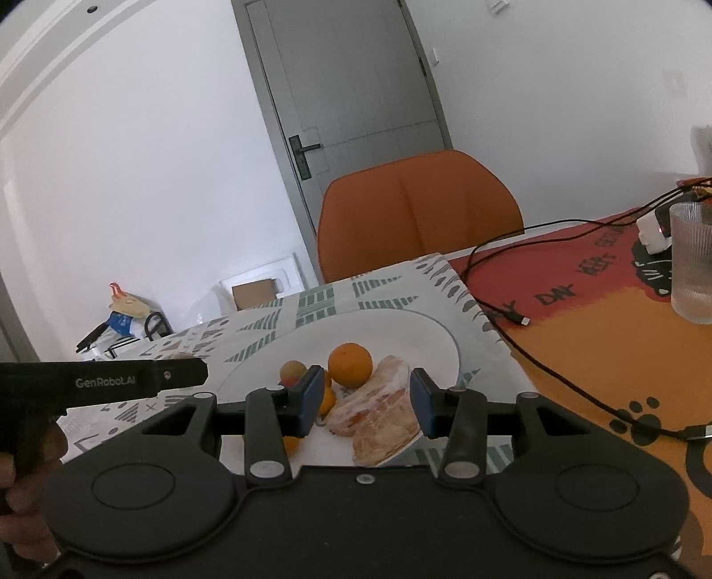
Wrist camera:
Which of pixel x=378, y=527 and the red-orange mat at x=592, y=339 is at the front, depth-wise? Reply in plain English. It looks like pixel x=378, y=527 is nearer.
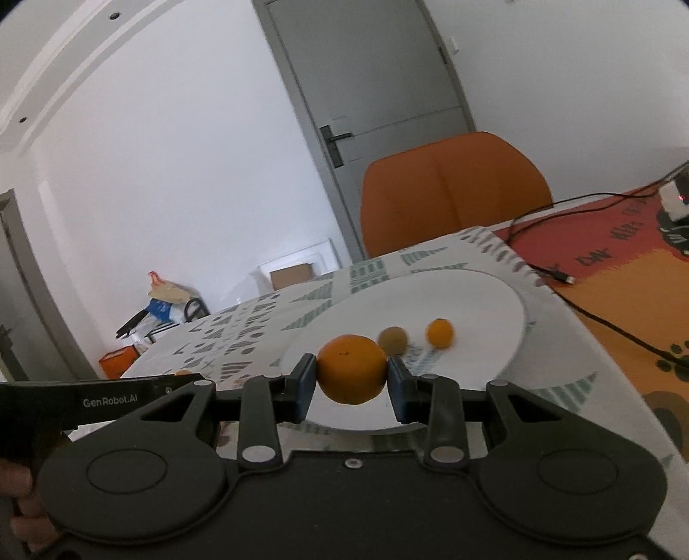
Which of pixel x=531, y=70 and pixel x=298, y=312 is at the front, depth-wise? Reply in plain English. It looks like pixel x=298, y=312 is nearer.
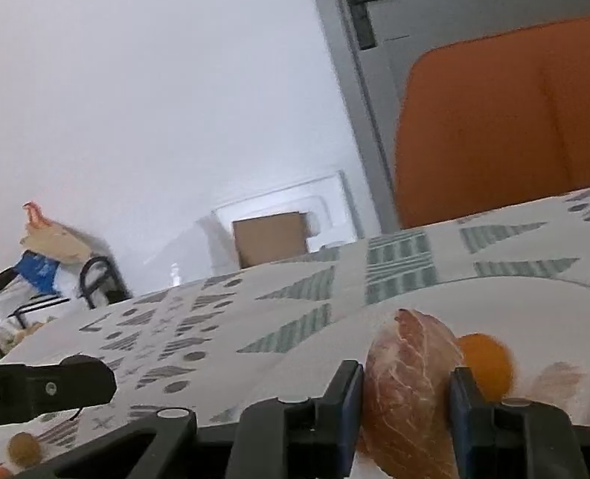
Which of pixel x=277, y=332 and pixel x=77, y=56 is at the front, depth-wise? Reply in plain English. It looks like pixel x=277, y=332 is nearer.
